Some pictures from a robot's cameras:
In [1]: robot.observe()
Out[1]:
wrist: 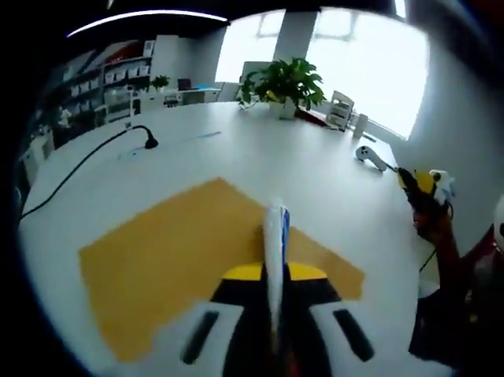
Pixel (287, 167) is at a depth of 35.1 centimetres.
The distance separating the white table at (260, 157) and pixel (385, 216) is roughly 30.5 centimetres.
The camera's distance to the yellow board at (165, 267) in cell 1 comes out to 11.9 centimetres.
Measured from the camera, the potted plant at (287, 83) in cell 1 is 72.2 centimetres away.
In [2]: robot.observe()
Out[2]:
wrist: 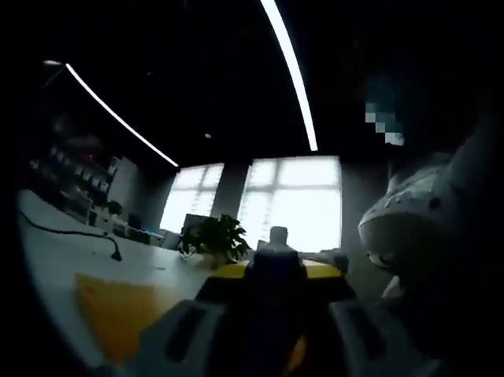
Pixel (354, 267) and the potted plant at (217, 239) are 201.1 centimetres apart.
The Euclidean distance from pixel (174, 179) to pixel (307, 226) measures 403.3 centimetres.
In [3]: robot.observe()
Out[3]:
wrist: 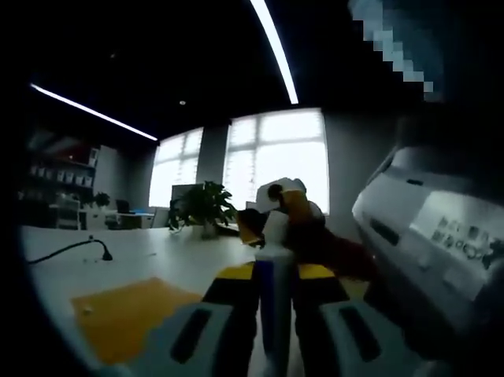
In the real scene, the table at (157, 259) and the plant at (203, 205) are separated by 59.3 centimetres, point to point.
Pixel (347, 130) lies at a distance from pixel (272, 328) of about 299.8 centimetres.
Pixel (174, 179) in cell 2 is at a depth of 440.2 centimetres.
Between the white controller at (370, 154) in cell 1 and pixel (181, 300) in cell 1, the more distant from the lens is the white controller at (370, 154) in cell 1.
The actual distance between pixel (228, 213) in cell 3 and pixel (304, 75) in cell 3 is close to 261.5 centimetres.
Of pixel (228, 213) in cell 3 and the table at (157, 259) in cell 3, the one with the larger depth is pixel (228, 213) in cell 3.
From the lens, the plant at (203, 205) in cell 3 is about 101.7 centimetres away.
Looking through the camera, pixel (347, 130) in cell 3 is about 248.9 centimetres away.
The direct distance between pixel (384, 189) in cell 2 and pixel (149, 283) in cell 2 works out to 296.8 centimetres.
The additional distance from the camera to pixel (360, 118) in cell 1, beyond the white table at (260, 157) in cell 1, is 55.2 centimetres.
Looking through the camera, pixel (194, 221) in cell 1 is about 17.3 centimetres away.
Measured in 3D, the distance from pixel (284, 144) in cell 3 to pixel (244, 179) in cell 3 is 96.4 centimetres.
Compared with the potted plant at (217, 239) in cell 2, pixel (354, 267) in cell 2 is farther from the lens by 97.3 centimetres.
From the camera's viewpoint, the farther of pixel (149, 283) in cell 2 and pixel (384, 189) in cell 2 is pixel (384, 189) in cell 2.
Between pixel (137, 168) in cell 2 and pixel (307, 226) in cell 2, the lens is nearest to pixel (307, 226) in cell 2.
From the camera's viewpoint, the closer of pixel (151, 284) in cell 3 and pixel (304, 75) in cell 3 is pixel (151, 284) in cell 3.
